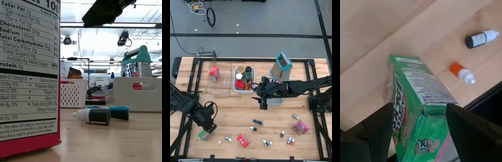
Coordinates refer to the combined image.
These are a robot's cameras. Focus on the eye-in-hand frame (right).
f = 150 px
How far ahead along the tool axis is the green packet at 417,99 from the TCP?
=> 1.0 centimetres
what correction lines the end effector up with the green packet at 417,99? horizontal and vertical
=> left: 0.2 centimetres; up: 0.5 centimetres
